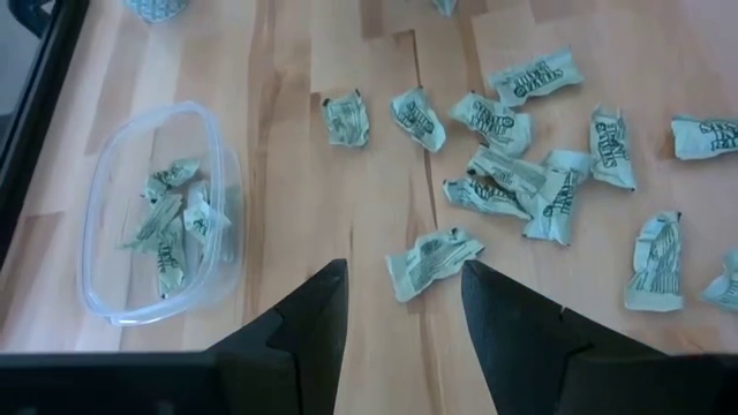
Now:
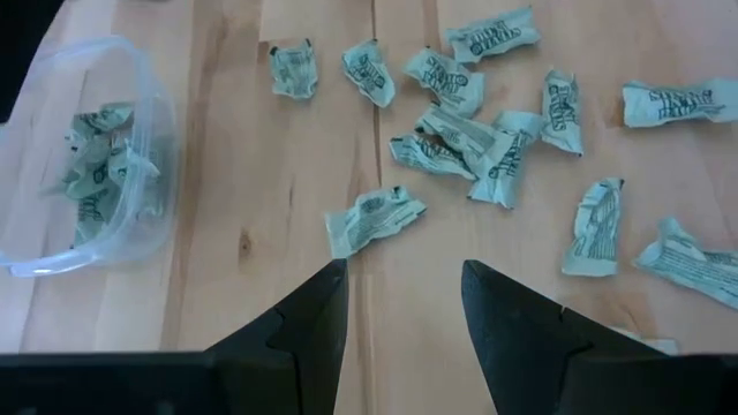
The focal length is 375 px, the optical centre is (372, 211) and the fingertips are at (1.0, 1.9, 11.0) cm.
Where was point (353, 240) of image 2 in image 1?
[415, 281]
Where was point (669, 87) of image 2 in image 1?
[719, 118]
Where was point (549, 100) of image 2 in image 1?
[597, 138]
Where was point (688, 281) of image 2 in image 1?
out of view
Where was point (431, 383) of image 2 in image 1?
out of view
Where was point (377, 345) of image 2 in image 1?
[445, 381]
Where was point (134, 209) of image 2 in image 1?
[215, 258]
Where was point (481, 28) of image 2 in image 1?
[524, 71]
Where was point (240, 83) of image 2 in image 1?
[295, 132]
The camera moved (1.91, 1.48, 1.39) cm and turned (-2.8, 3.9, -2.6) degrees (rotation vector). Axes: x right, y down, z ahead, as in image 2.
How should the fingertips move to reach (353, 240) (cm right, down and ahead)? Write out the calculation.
Same point in image 1: (415, 281)
Lens distortion: small
Corrected for the turn = (415, 281) rotated by (2.8, -3.9, 2.6) degrees = (386, 263)
Disparity in x = 386 − 353 = 33 px
Pixels from centre = 386 − 372 = 14 px
Depth = (focal length × move right − pixels from centre × move ahead) ÷ disparity = (375 × 1.91 − 14 × 1.39) ÷ 33 = (716.25 − 19.46) ÷ 33 = 696.79 ÷ 33 = 21.1 cm
Right of the camera = (x − centre x) × depth ÷ focal length = (353 − 372) × 21.1 ÷ 375 = -1.1 cm
Down from the camera = (y − centre y) × depth ÷ focal length = (240 − 211) × 21.1 ÷ 375 = 1.6 cm
Offset = (right, down, depth) − fingertips = (-1.1, 1.6, 21.1) − (1.0, 1.9, 11.0) = (-2.1, -0.3, 10.1) cm
Is that point where the fingertips would close? no
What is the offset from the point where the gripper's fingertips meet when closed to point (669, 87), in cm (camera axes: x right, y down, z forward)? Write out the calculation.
Same point in image 1: (719, 118)
Lens distortion: small
Corrected for the turn = (719, 118) rotated by (2.8, -3.9, 2.6) degrees = (682, 119)
Disparity in y = 119 − 87 = 32 px
Pixels from centre = 119 − 211 = -92 px
Depth = (focal length × move down − pixels from centre × move ahead) ÷ disparity = (375 × 1.48 − (-92) × 1.39) ÷ 32 = (555 − (-127.88)) ÷ 32 = 682.88 ÷ 32 = 21.3 cm
Right of the camera ≈ 17.1 cm
Down from the camera ≈ -7.2 cm
Offset = (right, down, depth) − fingertips = (17.1, -7.2, 21.3) − (1.0, 1.9, 11.0) = (16.1, -9.1, 10.3) cm
Is that point where the fingertips would close? no
